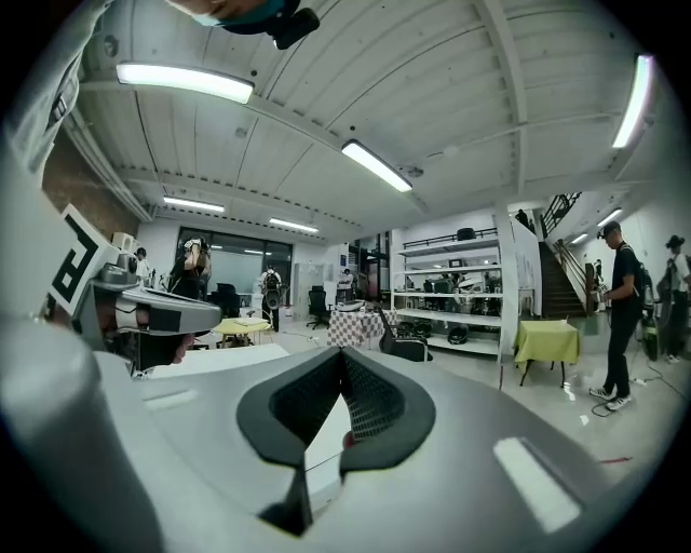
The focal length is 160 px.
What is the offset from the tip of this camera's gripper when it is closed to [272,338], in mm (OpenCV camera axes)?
(-1454, 1441, 3084)

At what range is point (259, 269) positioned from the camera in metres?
5.080

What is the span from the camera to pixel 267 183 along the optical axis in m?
2.690

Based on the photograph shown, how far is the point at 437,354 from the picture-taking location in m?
2.350

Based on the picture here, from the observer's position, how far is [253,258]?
196.01 inches

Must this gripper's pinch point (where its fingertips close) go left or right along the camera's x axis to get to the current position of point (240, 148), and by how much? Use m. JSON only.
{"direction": "left", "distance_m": 1.413}

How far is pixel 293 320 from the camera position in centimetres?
499.6

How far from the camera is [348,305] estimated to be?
2450mm

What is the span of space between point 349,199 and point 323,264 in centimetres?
297.5

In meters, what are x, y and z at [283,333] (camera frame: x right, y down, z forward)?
(-1.378, 1.543, 3.644)

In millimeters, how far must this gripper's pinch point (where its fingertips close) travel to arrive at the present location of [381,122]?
2235

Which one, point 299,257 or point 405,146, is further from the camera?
point 299,257

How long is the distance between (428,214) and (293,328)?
4.401 meters

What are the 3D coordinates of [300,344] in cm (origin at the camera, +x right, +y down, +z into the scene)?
(-80.6, 150.6, 305.1)

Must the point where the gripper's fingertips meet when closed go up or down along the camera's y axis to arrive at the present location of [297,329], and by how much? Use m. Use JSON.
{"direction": "down", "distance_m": 1.542}

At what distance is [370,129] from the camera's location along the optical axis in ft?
5.146

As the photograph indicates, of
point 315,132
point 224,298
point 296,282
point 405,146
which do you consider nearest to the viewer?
point 315,132

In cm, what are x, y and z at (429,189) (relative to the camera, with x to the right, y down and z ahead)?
(167.2, -150.4, 270.1)

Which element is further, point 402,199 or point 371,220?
point 371,220

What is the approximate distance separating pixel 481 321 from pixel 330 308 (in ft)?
13.001

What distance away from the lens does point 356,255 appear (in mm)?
6192

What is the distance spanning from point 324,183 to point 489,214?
662.8 cm

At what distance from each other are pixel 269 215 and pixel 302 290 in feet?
8.285

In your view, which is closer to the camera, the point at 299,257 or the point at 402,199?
the point at 402,199

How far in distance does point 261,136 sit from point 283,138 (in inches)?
11.20

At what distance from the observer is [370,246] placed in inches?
248.35

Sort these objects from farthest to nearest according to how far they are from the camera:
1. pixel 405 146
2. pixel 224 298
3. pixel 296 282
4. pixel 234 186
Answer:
1. pixel 296 282
2. pixel 234 186
3. pixel 224 298
4. pixel 405 146
